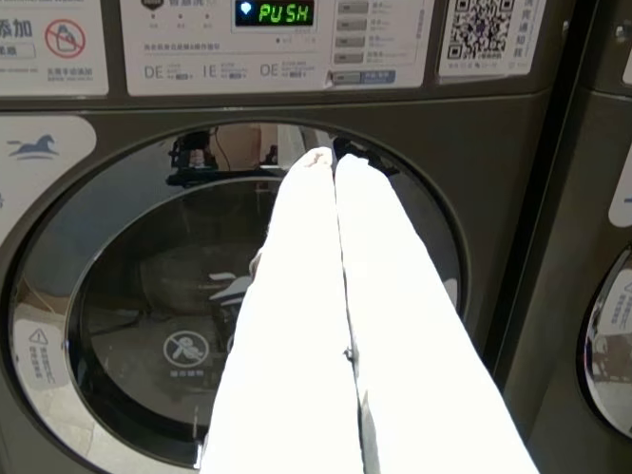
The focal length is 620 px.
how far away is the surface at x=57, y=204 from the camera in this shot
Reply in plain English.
Its depth is about 0.592 meters.
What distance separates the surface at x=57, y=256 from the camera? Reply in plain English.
0.625 meters from the camera.
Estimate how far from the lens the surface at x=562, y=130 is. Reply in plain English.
That's 0.728 meters.
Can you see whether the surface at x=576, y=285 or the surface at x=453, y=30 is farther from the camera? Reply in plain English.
The surface at x=576, y=285 is deeper.
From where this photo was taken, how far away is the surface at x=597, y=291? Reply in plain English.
About 0.804 meters from the camera.
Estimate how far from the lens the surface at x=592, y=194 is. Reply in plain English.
About 0.731 meters from the camera.
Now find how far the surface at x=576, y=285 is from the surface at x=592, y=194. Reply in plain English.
It's about 0.128 meters.
